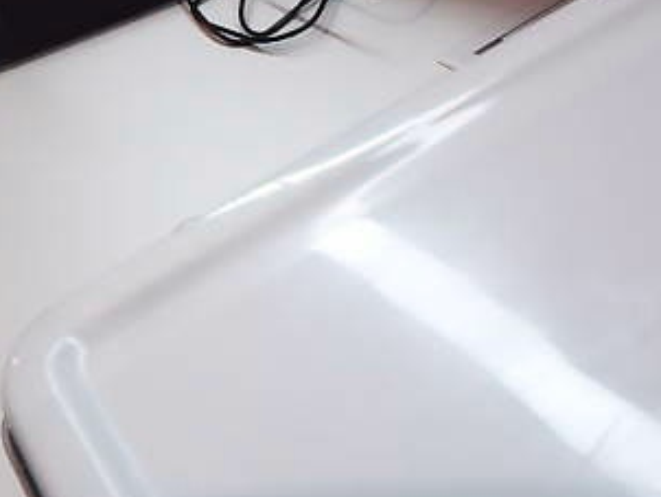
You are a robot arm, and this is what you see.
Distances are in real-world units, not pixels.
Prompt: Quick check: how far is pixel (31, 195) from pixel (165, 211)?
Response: About 8.5 centimeters

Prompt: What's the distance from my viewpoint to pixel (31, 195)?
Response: About 49.6 centimeters

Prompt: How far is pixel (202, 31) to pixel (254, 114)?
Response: About 10.9 centimeters

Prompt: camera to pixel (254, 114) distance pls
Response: About 50.0 centimeters

